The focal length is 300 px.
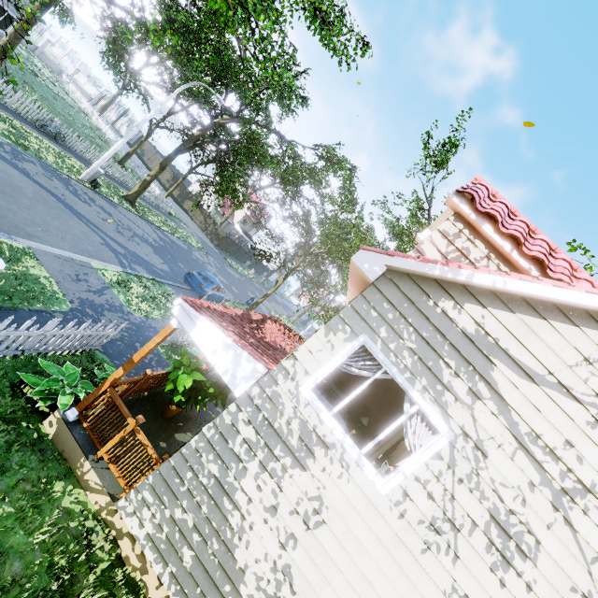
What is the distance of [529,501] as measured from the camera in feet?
13.9

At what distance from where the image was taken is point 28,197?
10.9 m

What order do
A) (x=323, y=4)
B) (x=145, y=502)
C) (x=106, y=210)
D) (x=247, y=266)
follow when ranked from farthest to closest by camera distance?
(x=247, y=266), (x=106, y=210), (x=323, y=4), (x=145, y=502)

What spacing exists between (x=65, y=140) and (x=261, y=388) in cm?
2179

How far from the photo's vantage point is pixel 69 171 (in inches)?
634

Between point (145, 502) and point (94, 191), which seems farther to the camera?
point (94, 191)

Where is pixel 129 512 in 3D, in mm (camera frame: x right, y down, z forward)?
(-2860, 3601, 5043)

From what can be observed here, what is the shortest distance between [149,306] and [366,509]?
440 inches

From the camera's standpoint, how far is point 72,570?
427cm

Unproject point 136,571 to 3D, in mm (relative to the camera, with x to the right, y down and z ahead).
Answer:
(-2677, 4498, 4938)

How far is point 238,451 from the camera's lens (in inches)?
192

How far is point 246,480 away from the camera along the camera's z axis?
4.82 metres

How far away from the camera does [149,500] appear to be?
5.01 meters

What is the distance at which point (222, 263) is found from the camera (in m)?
35.9

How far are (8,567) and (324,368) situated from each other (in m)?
4.85

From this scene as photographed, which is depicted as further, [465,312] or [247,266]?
[247,266]

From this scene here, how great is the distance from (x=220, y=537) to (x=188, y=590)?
966 mm

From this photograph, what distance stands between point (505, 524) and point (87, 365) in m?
8.87

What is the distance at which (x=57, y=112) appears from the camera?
21688mm

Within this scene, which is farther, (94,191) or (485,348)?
(94,191)

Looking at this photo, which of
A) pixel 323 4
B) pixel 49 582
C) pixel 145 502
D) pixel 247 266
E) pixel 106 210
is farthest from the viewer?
pixel 247 266

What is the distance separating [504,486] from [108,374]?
7992 mm

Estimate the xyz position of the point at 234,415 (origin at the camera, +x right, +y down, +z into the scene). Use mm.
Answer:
(-1077, 1930, 4961)
